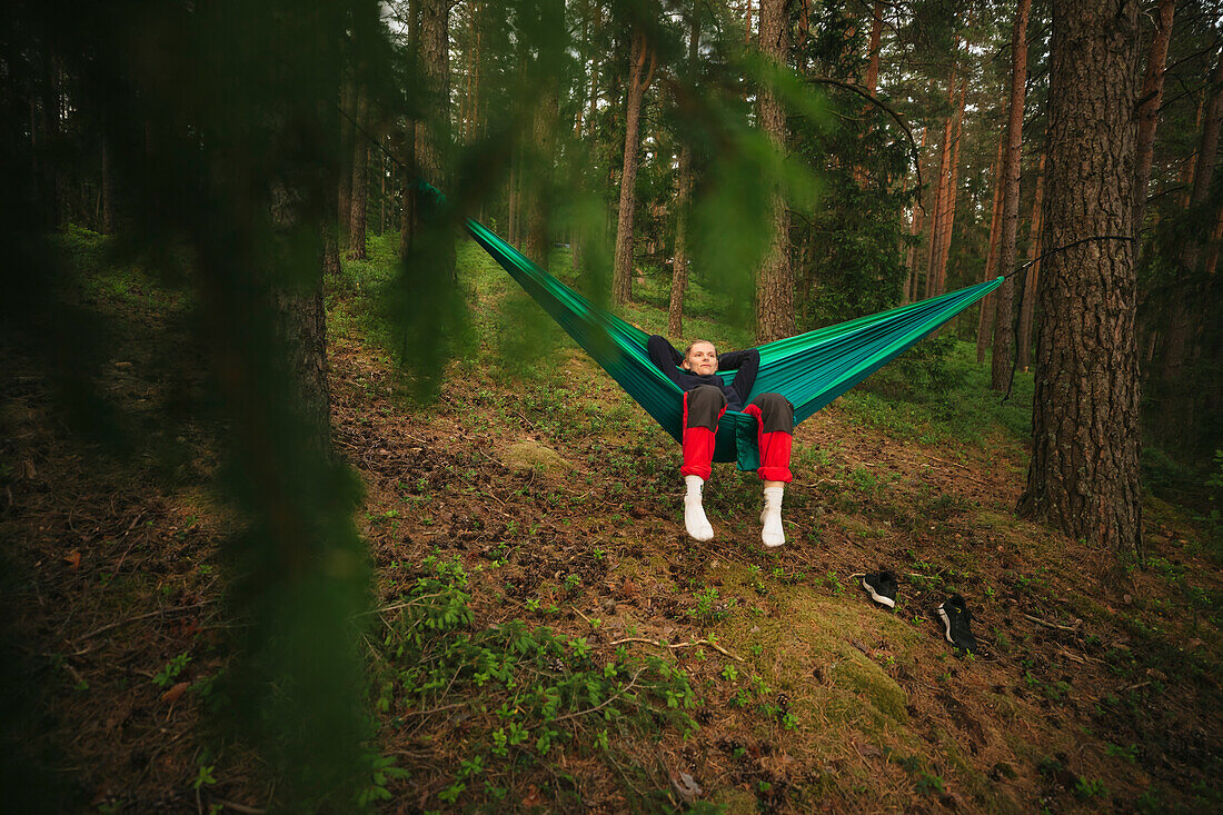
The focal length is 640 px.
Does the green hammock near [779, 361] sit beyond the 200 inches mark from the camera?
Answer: No
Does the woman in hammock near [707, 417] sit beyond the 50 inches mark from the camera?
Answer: Yes
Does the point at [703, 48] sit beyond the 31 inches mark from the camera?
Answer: Yes
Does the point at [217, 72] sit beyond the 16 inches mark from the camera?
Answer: Yes
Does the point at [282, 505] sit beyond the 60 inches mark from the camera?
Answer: No
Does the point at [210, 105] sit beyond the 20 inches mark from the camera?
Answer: Yes
